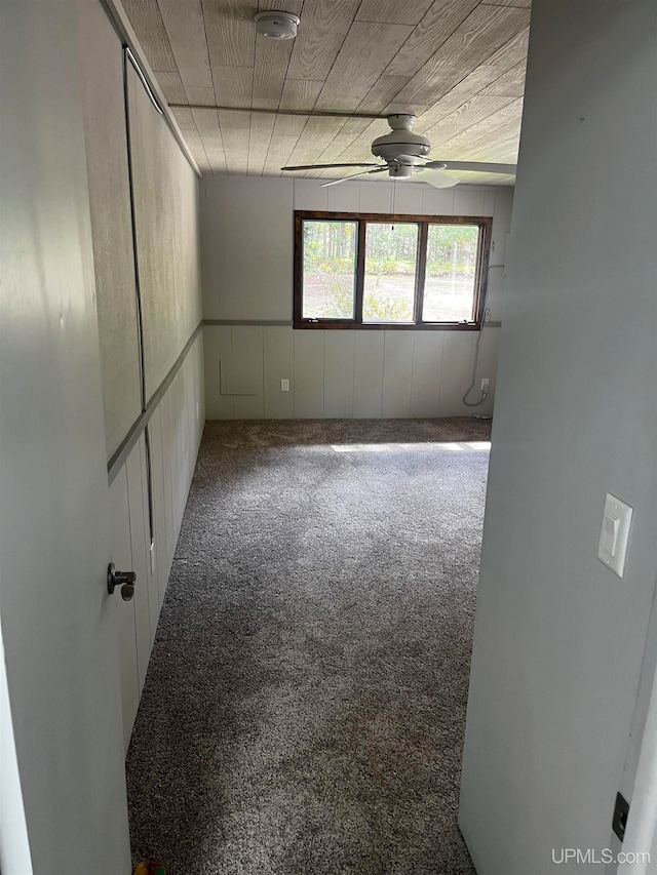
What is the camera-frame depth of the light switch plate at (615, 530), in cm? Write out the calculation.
Edge pixels: (620, 499), (609, 569)
Real size across the view ≈ 11.8 cm
Apparent size = √((620 − 609)² + (569 − 499)²) = 71 px
Focal length ≈ 600 px
Depth = focal length × real size / apparent size = 600 × 11.8 / 71 = 99.7 cm
